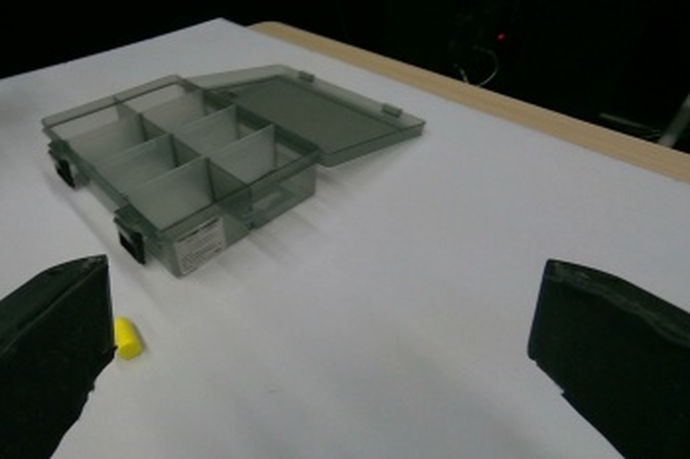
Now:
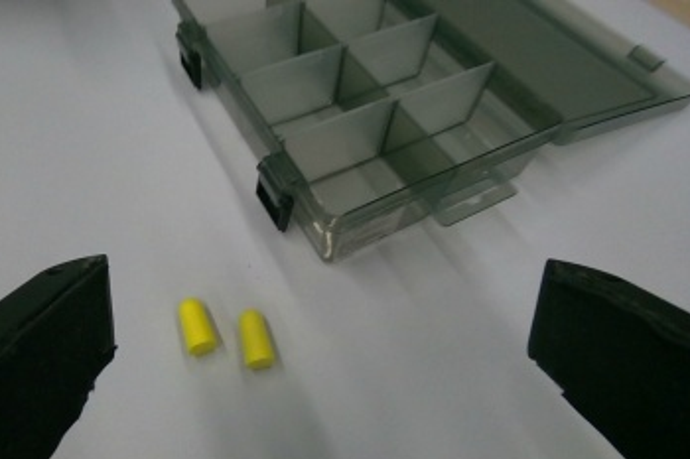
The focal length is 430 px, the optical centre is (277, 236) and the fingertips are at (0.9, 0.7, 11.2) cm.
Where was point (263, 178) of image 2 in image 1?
[119, 227]
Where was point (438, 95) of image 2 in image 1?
[241, 151]
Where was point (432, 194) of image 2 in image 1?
[241, 209]
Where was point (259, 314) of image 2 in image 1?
[128, 322]
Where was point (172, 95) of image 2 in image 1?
[52, 197]
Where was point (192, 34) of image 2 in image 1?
[59, 148]
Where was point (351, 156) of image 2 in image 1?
[191, 205]
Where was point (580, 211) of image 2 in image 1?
[360, 207]
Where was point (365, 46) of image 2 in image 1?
[188, 132]
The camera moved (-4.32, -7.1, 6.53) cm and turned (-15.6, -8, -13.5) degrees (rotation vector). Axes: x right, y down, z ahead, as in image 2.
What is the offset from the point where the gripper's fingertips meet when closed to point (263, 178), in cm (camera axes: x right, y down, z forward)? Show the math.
In image 1: (119, 227)
Lens distortion: small
Corrected for the turn = (119, 227) rotated by (15.6, 8, 13.5) degrees = (198, 79)
Disparity in y = 79 - 178 = -99 px
Pixels from centre = 79 - 236 = -157 px
Depth = (focal length · move down - pixels from centre · move ahead) / disparity = (430 · (-7.1) - (-157) · 6.53) / (-99) = (-3053 - (-1025.21)) / (-99) = -2027.79 / (-99) = 20.5 cm
Right of the camera = (x - centre x) · depth / focal length = (263 - 277) · 20.5 / 430 = -0.7 cm
Down from the camera = (y - centre y) · depth / focal length = (178 - 236) · 20.5 / 430 = -2.8 cm
Offset = (right, down, depth) - fingertips = (-0.7, -2.8, 20.5) - (0.9, 0.7, 11.2) = (-1.6, -3.5, 9.3) cm
Between the fingers? no
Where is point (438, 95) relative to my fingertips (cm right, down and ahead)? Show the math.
In image 1: (241, 151)
Lens distortion: small
Corrected for the turn = (241, 151) rotated by (15.6, 8, 13.5) degrees = (338, 20)
Disparity in x = 338 - 438 = -100 px
Pixels from centre = 338 - 277 = 61 px
Depth = (focal length · move right - pixels from centre · move ahead) / disparity = (430 · (-4.32) - 61 · 6.53) / (-100) = (-1857.6 - 398.33) / (-100) = -2255.93 / (-100) = 22.6 cm
Right of the camera = (x - centre x) · depth / focal length = (438 - 277) · 22.6 / 430 = 8.5 cm
Down from the camera = (y - centre y) · depth / focal length = (95 - 236) · 22.6 / 430 = -7.4 cm
Offset = (right, down, depth) - fingertips = (8.5, -7.4, 22.6) - (0.9, 0.7, 11.2) = (7.6, -8.1, 11.4) cm
Between the fingers? no
